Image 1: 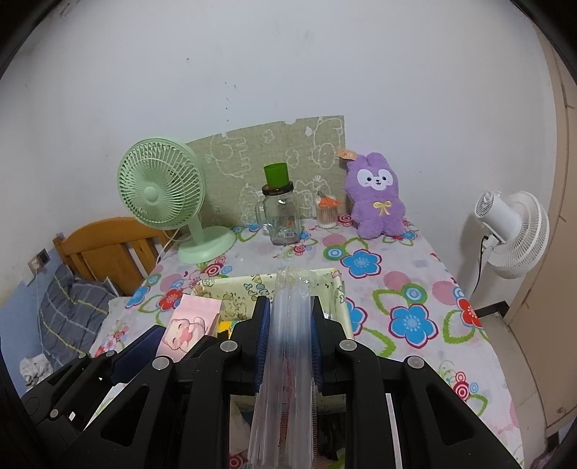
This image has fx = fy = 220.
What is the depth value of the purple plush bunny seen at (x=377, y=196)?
18.5 inches
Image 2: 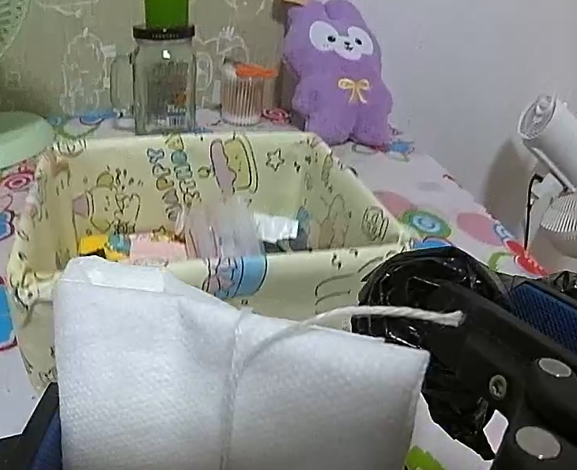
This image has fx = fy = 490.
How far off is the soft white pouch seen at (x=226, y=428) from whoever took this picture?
3.2 inches
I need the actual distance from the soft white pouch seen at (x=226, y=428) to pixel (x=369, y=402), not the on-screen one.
1.0 inches
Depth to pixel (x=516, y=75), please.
31.9 inches
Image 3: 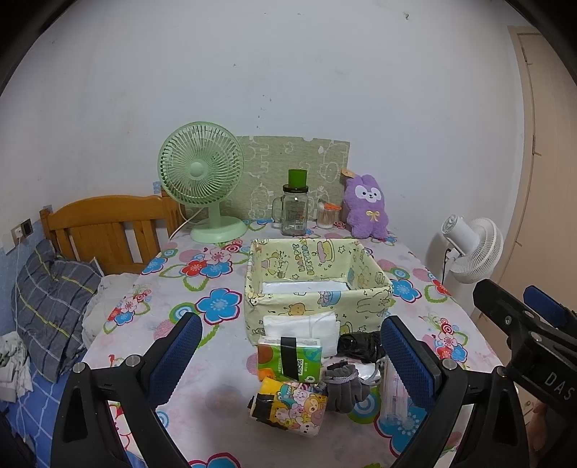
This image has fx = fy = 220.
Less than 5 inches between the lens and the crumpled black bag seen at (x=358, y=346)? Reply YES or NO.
NO
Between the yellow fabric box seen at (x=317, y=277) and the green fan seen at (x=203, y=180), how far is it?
13.1 inches
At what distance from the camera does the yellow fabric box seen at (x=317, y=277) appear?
16.3 inches
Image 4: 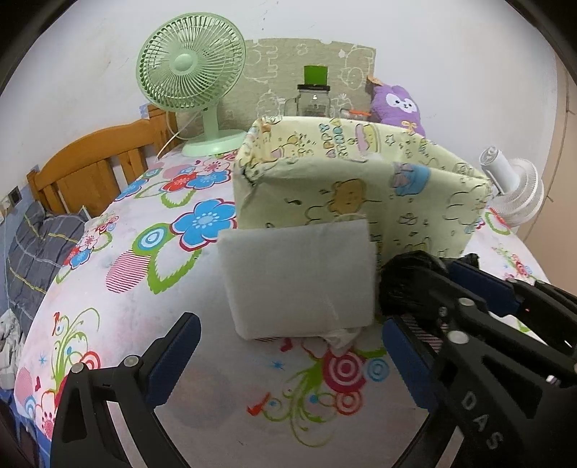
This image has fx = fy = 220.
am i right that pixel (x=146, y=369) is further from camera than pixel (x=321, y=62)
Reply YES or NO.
NO
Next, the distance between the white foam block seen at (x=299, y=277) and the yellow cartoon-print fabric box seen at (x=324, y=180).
2.1 inches
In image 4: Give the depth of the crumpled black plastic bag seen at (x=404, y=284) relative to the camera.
4.8 inches
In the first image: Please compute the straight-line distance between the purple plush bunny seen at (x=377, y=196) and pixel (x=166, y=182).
17.7 inches
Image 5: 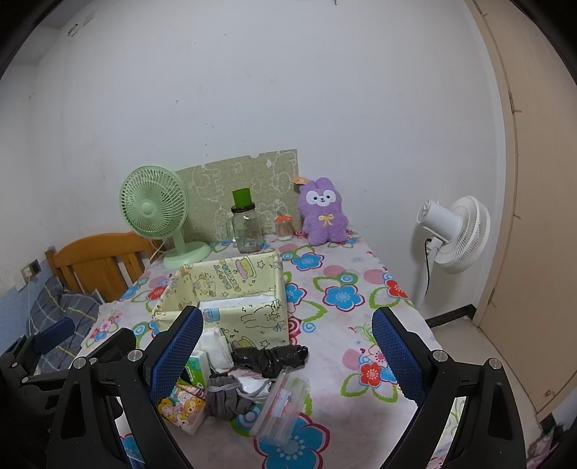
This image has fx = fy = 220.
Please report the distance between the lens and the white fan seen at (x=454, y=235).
23.3 inches
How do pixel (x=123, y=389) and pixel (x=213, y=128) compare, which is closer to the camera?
pixel (x=123, y=389)
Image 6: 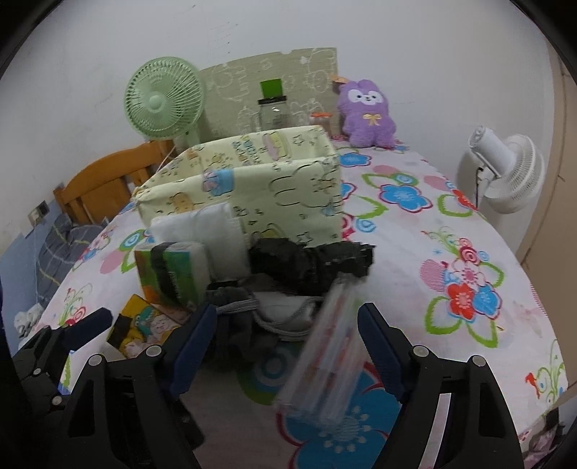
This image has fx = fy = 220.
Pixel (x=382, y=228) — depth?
9.3 inches
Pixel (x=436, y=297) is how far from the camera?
6.1 inches
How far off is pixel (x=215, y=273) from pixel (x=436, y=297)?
7.6 inches
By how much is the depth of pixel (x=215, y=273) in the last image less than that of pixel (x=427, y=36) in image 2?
21.5 inches
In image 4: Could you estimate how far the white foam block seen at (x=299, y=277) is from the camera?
4.7 inches
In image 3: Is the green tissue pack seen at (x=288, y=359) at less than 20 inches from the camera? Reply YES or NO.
YES
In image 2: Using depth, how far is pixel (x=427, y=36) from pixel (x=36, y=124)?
23.8 inches
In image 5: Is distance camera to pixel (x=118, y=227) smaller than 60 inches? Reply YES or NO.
YES
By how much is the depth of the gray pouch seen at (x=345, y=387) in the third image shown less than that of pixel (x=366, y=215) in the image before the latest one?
22.2 inches
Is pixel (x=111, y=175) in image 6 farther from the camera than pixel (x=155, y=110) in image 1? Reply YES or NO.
YES
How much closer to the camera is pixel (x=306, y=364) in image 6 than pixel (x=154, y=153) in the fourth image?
17.1 inches
